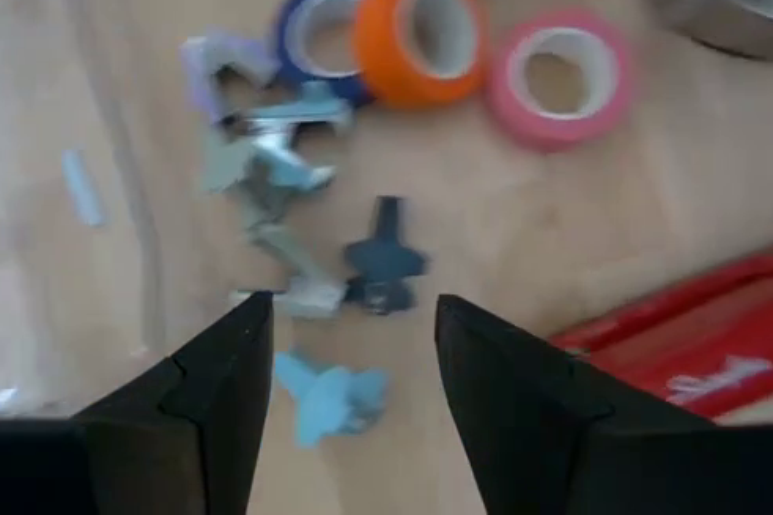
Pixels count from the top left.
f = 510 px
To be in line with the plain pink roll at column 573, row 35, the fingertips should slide 10.8 centimeters to the right.
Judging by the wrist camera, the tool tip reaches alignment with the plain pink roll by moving up.
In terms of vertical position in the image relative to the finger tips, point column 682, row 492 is further down.
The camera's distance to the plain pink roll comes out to 22.9 centimeters.
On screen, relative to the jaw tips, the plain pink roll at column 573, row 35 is higher.
